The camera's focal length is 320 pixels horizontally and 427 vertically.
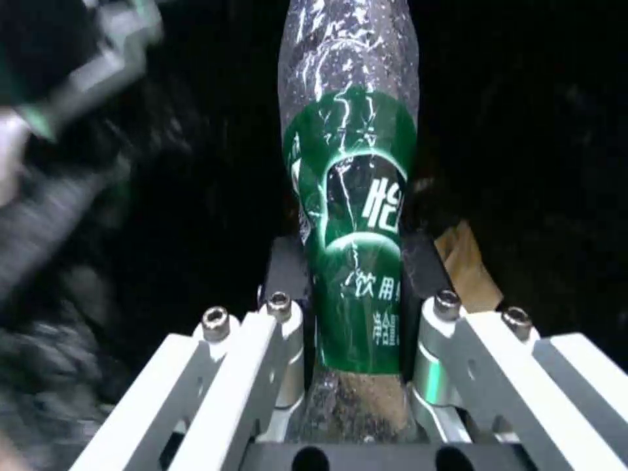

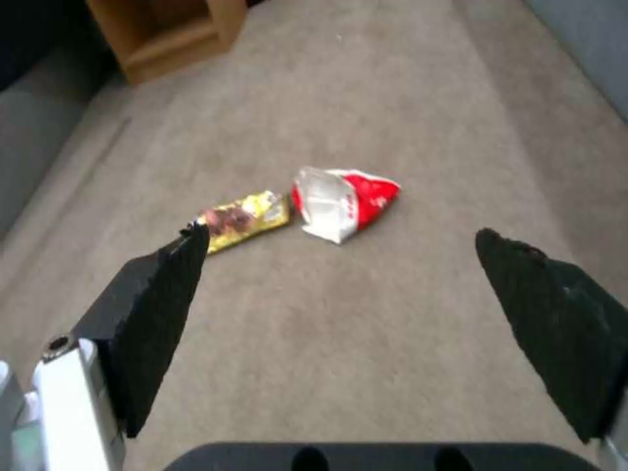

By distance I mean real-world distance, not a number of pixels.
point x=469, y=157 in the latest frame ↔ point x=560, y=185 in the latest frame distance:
12 centimeters.
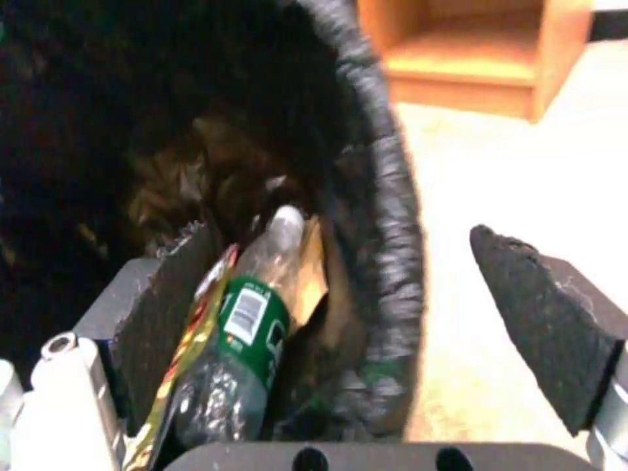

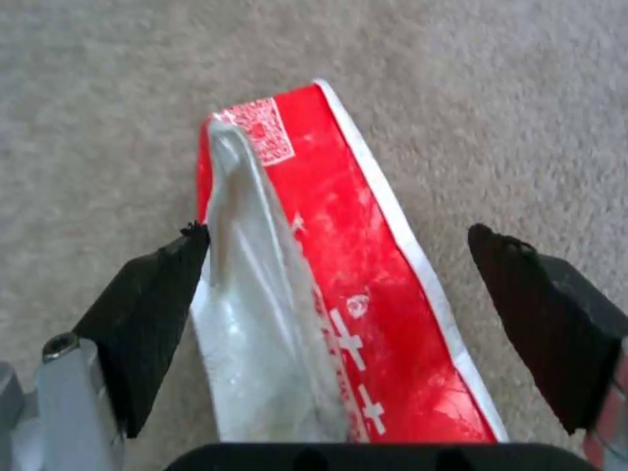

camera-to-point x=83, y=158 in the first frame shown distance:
17 centimeters.
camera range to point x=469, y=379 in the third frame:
35 centimeters.
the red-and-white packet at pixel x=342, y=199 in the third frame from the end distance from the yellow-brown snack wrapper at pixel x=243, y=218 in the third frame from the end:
18 centimeters.
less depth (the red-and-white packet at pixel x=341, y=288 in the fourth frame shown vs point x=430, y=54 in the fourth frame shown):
The red-and-white packet at pixel x=341, y=288 in the fourth frame shown.
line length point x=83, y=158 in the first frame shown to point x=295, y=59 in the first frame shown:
14 centimeters.
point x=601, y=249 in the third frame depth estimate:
40 centimeters.
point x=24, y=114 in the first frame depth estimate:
15 centimeters.
